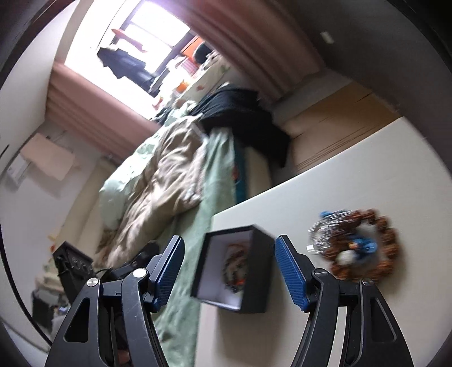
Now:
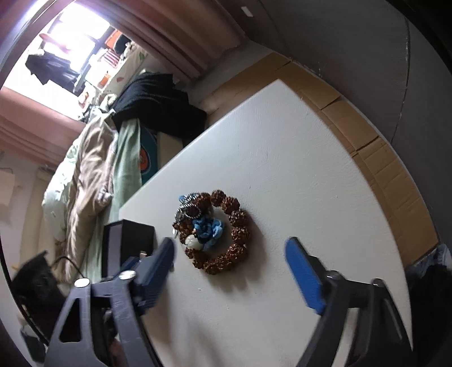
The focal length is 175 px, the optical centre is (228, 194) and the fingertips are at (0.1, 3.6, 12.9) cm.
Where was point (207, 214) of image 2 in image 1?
[359, 231]
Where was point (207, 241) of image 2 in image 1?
[364, 257]
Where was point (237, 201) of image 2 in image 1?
[390, 221]
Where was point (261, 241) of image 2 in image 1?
[404, 259]
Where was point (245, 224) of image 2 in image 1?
[394, 243]
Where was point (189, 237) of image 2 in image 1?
[347, 252]
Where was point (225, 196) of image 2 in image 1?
[380, 215]
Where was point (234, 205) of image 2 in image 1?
[387, 225]
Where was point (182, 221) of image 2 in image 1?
[336, 236]
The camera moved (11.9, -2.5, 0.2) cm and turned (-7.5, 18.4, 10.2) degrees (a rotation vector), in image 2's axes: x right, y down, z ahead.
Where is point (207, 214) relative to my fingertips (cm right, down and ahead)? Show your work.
Match in image 1: (359, 231)
Lens distortion: too large to triangulate
Depth: about 19.5 cm
Right of the camera = (x - centre x) * depth / focal length = (207 - 228) * 19.5 / 175 = -2.3 cm
Down from the camera = (y - centre y) * depth / focal length = (214 - 194) * 19.5 / 175 = 2.2 cm
From the fingertips = (right, down, depth) - fingertips = (-2.3, 2.2, 19.5) - (0.1, 3.6, 12.9) = (-2.4, -1.4, 6.6) cm
Between the fingers? no
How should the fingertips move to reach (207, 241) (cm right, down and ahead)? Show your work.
Match in image 1: (364, 257)
Lens distortion: too large to triangulate
Depth: about 17.1 cm
Right of the camera: about -2.1 cm
Down from the camera: about 4.8 cm
From the fingertips = (right, down, depth) - fingertips = (-2.1, 4.8, 17.1) - (0.1, 3.6, 12.9) = (-2.2, 1.2, 4.2) cm
Between the fingers? no
